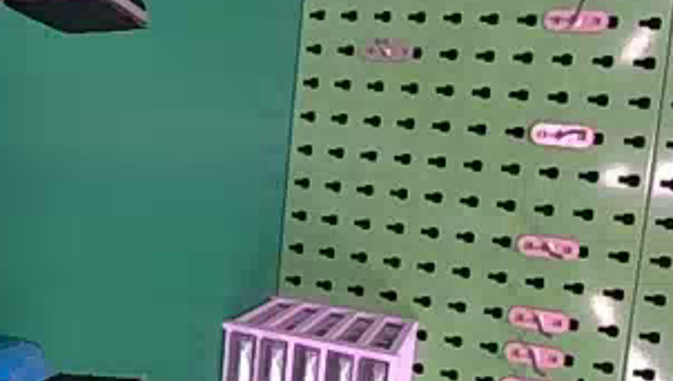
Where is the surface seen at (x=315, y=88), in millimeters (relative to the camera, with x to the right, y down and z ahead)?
(-29, -152, 722)

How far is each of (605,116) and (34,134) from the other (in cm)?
61.2

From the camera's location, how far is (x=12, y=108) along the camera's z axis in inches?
13.21

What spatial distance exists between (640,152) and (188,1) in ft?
1.83

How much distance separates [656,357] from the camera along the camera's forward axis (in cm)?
58.2

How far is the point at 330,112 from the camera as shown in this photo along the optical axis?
2.340 ft

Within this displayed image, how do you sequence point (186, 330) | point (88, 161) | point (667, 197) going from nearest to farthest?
1. point (88, 161)
2. point (186, 330)
3. point (667, 197)

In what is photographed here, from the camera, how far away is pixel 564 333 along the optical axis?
616mm

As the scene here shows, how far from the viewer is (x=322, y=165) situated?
0.72 metres

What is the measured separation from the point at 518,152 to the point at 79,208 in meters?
0.51

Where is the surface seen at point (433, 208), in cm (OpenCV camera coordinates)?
(13.8, 2.5, 66.9)

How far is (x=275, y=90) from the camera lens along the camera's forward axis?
672mm

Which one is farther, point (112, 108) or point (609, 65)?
point (609, 65)

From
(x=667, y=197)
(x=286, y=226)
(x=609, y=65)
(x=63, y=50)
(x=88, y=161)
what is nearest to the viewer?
(x=63, y=50)

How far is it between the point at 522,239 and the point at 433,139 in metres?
0.18

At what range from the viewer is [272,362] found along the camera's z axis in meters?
0.57

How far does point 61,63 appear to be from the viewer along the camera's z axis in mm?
367

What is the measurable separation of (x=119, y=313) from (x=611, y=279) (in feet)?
1.88

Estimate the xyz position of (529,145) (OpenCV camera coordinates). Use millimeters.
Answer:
(259, -60, 627)

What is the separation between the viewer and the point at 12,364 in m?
0.24

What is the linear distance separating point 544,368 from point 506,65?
414 millimetres

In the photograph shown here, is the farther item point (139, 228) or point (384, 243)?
point (384, 243)

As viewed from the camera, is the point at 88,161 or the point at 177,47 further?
the point at 177,47
